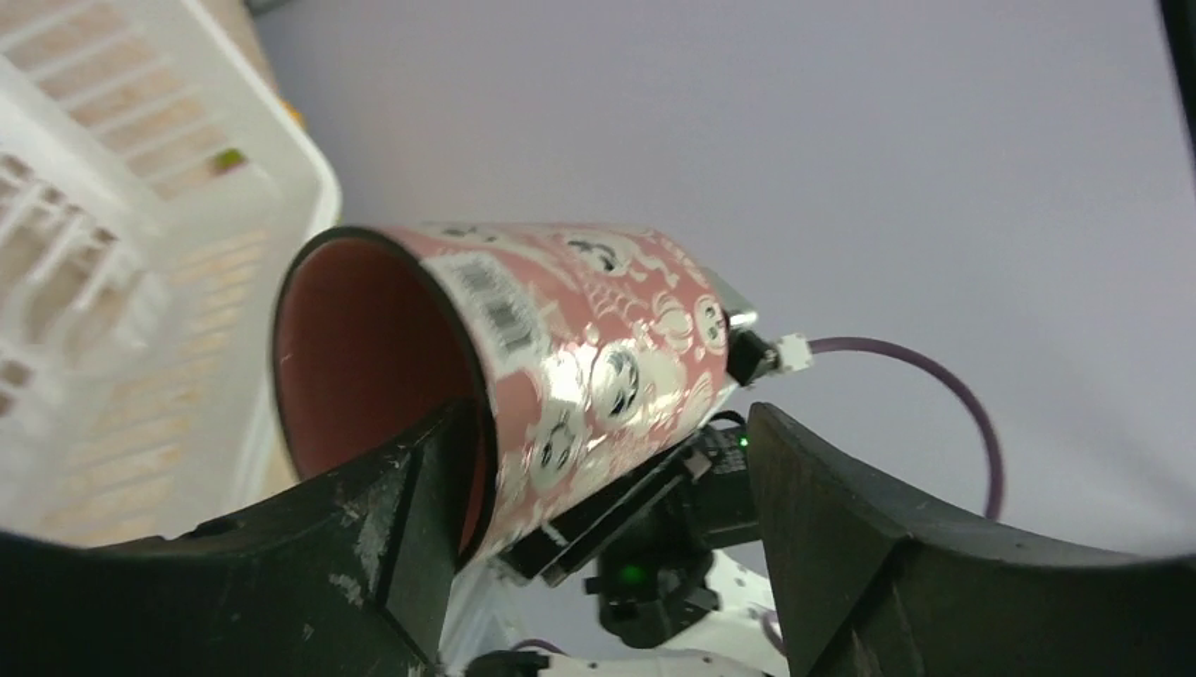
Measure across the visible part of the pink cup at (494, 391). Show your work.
True size ~ 13.2 cm
Edge pixels: (275, 391), (719, 391)
Size in pixels = 719 - 275 = 444 px
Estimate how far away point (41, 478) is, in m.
0.341
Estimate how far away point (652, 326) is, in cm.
17.0
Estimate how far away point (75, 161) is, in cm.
40.2
